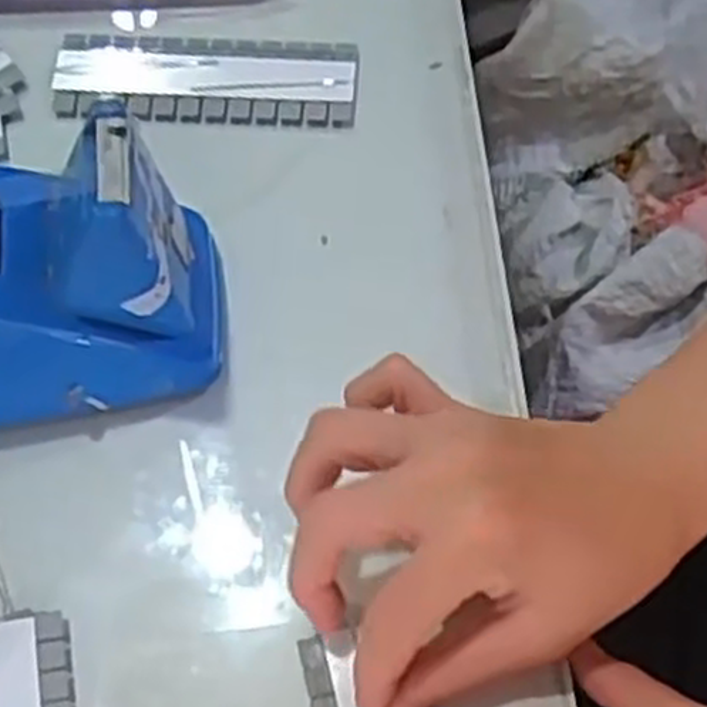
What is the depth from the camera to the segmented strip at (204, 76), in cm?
45.1
